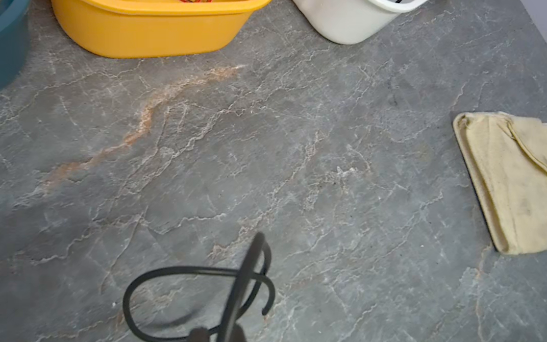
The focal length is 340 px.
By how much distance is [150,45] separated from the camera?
21.7 centimetres

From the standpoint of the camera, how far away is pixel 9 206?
0.172 m

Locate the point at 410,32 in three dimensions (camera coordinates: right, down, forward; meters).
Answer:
(0.147, -0.146, 0.415)

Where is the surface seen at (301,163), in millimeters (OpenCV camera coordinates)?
(20, -6, 284)

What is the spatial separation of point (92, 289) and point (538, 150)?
460mm

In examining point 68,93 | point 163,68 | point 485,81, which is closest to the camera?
point 68,93

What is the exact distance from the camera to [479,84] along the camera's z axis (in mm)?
446

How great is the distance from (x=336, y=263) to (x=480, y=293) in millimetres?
144

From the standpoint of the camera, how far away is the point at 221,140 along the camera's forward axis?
0.832 ft

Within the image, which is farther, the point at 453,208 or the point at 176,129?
the point at 453,208

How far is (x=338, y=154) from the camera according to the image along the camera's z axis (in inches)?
12.01

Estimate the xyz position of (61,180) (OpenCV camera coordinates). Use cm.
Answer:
(-12.9, 0.6, 19.0)

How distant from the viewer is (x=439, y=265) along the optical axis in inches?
12.67

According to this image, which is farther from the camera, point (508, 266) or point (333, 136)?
point (508, 266)

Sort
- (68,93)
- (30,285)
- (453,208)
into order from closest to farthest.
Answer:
(30,285)
(68,93)
(453,208)

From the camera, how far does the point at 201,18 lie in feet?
0.680

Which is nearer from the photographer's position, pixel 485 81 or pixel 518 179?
pixel 518 179

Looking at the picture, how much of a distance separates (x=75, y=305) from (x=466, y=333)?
294mm

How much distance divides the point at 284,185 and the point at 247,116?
58 mm

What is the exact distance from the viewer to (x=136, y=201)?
0.210m

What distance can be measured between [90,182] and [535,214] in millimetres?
416

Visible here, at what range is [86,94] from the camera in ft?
0.697

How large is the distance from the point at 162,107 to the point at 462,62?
0.367 meters
